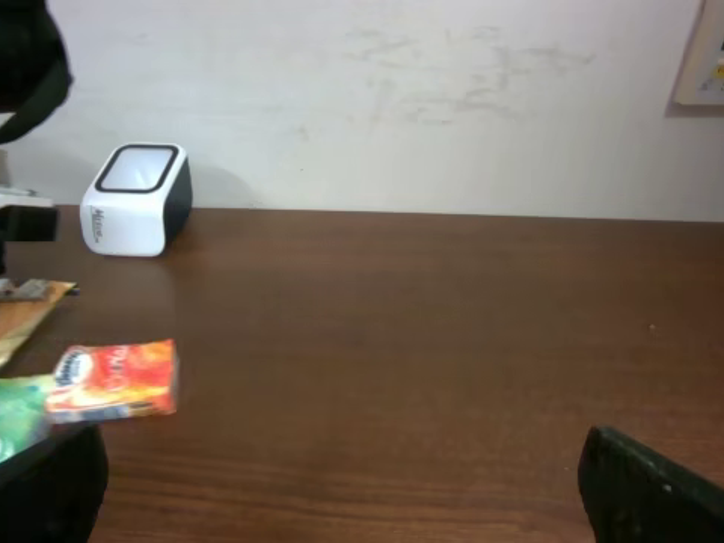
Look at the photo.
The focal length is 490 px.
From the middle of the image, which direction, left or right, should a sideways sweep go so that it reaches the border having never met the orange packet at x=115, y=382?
right

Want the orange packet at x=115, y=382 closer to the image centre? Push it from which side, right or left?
left

